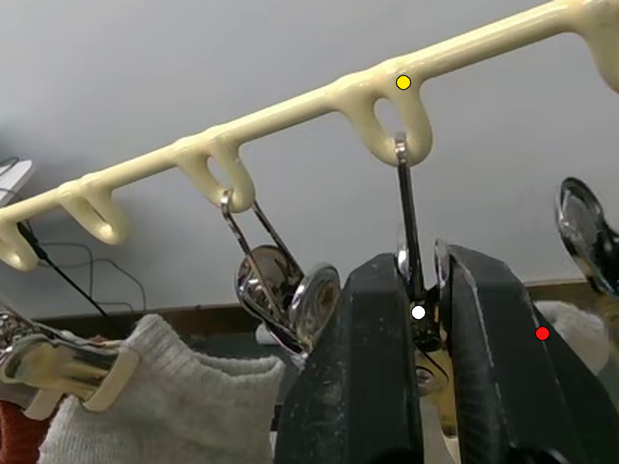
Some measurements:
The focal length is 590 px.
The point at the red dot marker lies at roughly 7.2 cm from the camera.
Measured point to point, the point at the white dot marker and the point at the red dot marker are 2.9 cm apart.
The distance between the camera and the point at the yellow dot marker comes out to 11.2 cm.
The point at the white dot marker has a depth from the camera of 9.9 cm.
